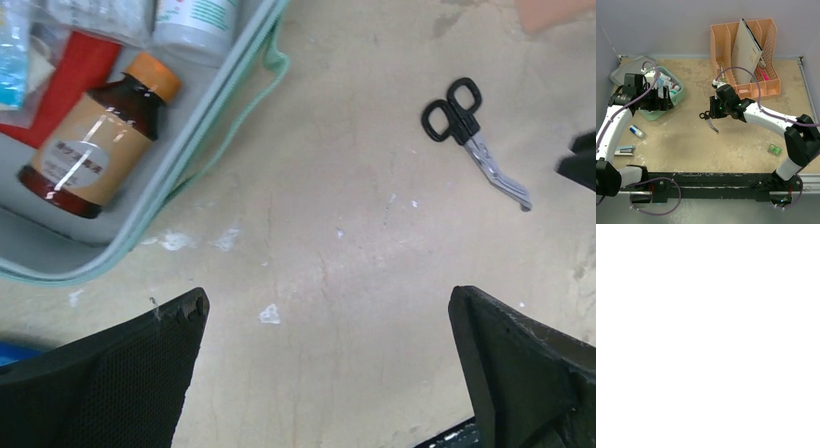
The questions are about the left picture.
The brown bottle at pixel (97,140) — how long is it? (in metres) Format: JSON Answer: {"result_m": 0.097}
